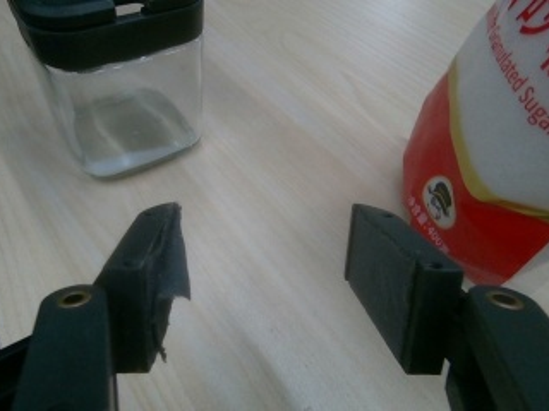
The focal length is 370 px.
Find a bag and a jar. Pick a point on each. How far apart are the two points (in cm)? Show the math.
Bag: pixel (518, 129), depth ≈ 11.8 cm
Jar: pixel (124, 103), depth ≈ 16.7 cm
Gap across the image ≈ 14.1 cm
Depth gap = 16.7 − 11.8 = 4.9 cm
Total distance = √(gap across the image² + depth gap²) = √(14.1² + 4.9²) = 14.9 cm
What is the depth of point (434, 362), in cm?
7.3
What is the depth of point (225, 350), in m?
0.148
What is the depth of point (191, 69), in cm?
17.1
